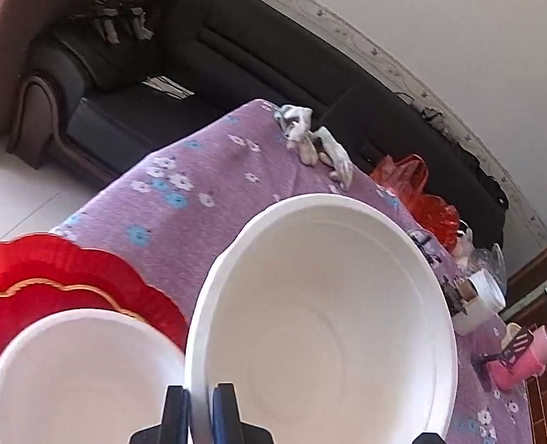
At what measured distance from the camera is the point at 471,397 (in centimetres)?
53.0

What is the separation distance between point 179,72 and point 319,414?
1554mm

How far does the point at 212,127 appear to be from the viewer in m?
0.584

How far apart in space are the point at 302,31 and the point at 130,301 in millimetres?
1602

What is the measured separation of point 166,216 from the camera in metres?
0.370

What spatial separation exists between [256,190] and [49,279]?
1.119ft

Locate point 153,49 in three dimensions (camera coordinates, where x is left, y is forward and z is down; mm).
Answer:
(436, 1383, -705)

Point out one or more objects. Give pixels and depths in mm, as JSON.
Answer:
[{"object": "white bowl", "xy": [321, 349], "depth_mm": 188}]

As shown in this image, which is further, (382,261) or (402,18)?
(402,18)

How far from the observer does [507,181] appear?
176.3cm

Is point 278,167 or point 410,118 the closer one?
point 278,167

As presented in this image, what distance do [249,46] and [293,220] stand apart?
5.023 ft

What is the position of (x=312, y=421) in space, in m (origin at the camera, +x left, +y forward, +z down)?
(-0.023, 0.174, 0.097)

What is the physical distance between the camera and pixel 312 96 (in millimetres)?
1561

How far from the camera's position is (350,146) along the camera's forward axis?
1.549m

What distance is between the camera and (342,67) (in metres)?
1.555

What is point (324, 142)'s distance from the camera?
0.761m

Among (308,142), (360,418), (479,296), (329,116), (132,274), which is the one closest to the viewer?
(360,418)
